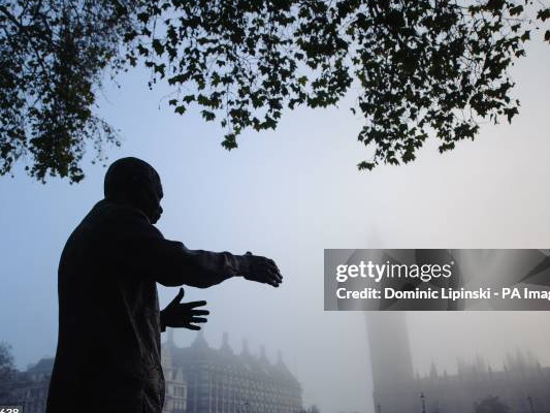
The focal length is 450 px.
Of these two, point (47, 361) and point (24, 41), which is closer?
point (24, 41)

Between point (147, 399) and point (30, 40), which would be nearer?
point (147, 399)

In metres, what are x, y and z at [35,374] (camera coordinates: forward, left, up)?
(72.31, 38.44, -26.92)

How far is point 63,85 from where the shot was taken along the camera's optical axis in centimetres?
1213

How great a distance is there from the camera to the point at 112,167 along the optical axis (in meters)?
2.80

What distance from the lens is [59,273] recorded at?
2563mm

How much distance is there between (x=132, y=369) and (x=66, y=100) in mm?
11565

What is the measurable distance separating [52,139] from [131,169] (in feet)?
34.6

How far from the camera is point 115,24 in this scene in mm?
12358

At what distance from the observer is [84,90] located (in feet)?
38.2

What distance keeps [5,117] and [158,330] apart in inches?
499

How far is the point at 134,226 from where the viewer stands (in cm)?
243

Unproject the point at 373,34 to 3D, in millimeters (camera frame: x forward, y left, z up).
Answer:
(9722, -2086, 3661)

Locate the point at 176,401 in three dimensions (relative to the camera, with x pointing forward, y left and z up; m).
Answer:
(76.51, 16.58, -32.86)

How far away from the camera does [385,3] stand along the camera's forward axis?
788cm

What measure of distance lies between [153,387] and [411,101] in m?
8.73

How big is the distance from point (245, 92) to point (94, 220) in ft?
24.8

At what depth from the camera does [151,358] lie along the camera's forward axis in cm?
236

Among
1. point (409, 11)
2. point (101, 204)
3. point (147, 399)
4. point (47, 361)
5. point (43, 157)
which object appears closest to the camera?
point (147, 399)

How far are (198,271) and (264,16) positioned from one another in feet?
26.9

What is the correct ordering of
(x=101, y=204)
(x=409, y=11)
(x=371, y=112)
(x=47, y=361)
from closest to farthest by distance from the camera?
(x=101, y=204)
(x=409, y=11)
(x=371, y=112)
(x=47, y=361)

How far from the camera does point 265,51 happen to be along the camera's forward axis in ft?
31.3
